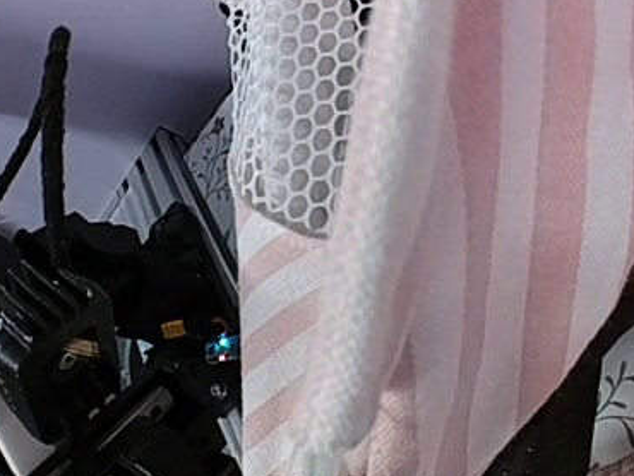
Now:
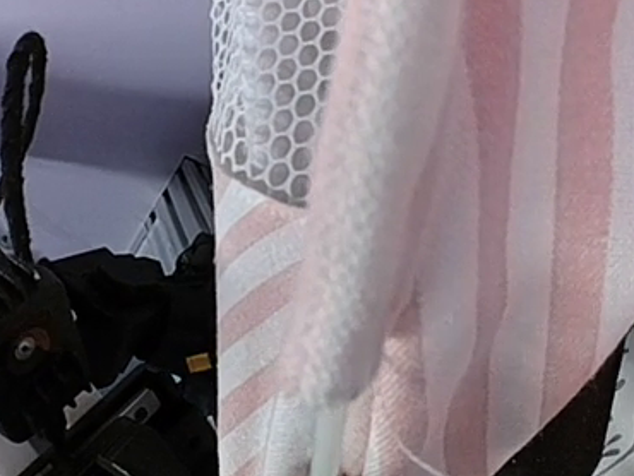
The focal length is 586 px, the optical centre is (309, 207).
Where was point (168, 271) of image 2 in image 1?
[143, 239]
